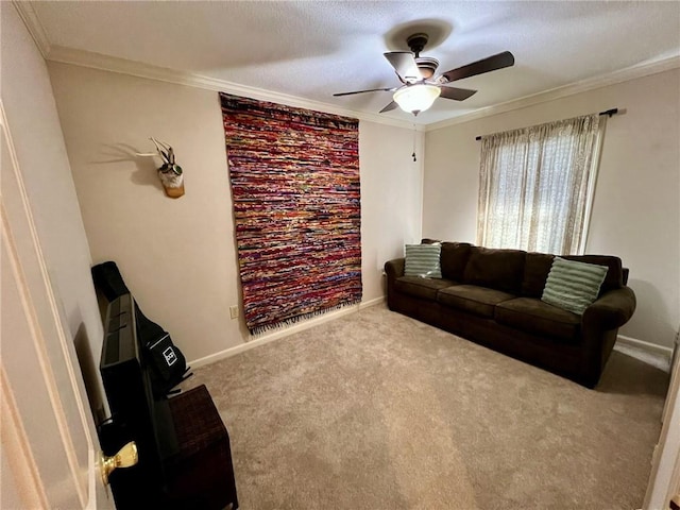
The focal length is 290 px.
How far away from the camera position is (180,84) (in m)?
2.25

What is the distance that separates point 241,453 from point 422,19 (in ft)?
9.02

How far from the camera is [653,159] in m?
2.41

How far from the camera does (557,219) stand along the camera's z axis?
2.97 m

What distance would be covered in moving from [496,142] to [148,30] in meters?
3.41

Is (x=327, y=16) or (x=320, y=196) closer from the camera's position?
(x=327, y=16)

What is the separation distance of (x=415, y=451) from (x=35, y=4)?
308cm

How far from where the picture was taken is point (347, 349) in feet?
9.12

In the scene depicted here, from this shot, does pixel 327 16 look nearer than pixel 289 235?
Yes

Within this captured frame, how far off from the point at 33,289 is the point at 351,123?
10.8 ft

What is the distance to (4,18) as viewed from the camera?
3.67 feet

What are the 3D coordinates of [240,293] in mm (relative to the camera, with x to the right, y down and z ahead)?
(-958, 374, 2762)

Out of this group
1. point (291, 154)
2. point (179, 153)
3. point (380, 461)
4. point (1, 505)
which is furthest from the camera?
point (291, 154)

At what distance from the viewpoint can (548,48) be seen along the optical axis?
2035mm

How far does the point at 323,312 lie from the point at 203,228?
1614 millimetres

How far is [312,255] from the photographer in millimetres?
3141

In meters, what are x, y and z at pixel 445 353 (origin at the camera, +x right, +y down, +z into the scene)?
(0.98, 0.91, 2.65)

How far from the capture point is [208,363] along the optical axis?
262 cm

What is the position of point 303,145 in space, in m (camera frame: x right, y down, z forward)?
(-0.37, -1.12, 2.92)

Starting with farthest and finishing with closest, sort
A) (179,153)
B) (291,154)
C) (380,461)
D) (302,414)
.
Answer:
1. (291,154)
2. (179,153)
3. (302,414)
4. (380,461)

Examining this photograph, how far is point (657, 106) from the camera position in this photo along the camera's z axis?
2357 millimetres

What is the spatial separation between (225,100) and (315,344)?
2377 millimetres

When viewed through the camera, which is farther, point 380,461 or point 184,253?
point 184,253
